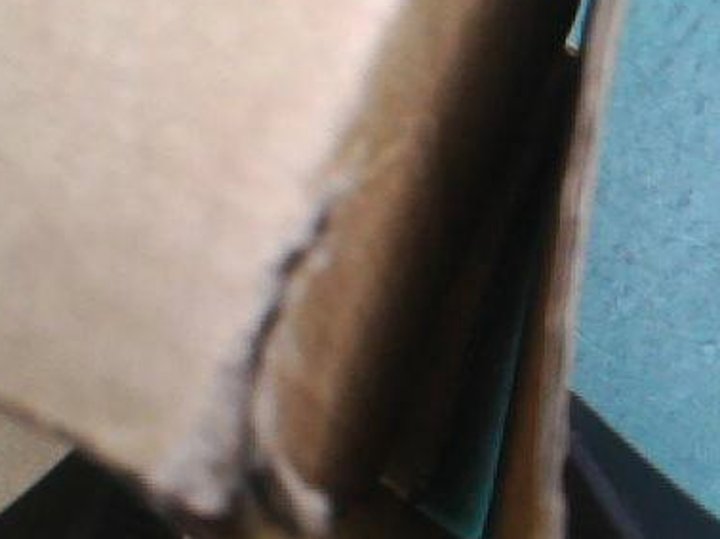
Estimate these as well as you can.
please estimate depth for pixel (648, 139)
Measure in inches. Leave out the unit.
10
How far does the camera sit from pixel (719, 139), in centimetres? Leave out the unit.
25
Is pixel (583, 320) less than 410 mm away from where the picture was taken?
Yep
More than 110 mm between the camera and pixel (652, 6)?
Yep
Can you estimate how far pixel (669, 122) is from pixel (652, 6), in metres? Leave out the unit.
0.03
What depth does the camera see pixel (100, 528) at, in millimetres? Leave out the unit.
87
